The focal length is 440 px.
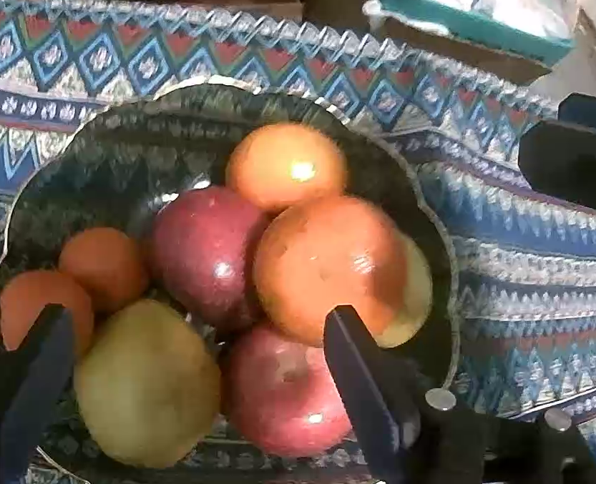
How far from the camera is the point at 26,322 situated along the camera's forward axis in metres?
0.155

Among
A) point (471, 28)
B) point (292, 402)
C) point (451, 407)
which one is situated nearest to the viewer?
point (451, 407)

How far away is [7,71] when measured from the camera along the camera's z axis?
23.4 cm

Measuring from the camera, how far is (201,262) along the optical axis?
19.6 cm

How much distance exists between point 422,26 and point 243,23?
0.908ft

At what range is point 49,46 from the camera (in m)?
0.247

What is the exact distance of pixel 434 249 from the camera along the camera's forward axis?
0.250 metres

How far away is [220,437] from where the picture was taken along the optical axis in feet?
0.744

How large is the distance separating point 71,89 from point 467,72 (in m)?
0.333

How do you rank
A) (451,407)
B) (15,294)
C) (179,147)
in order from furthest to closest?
(179,147) → (15,294) → (451,407)

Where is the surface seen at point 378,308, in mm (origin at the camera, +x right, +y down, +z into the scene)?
(32, 26, 171)

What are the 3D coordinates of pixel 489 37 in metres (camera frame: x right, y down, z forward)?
(0.272, -0.258, 0.506)

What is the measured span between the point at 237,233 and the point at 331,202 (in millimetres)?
52

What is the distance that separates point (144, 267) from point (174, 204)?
3.6cm

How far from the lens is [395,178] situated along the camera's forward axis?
260 millimetres

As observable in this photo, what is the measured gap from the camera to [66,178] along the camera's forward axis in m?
0.210

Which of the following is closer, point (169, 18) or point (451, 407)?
point (451, 407)

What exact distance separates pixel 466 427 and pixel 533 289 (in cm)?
31.2

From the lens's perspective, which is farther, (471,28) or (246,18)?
(471,28)

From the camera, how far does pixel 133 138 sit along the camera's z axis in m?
0.237

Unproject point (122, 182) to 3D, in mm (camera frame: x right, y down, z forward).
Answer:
(-104, -35, 246)

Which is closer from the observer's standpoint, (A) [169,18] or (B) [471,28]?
(A) [169,18]

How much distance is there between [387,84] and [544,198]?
0.198 m
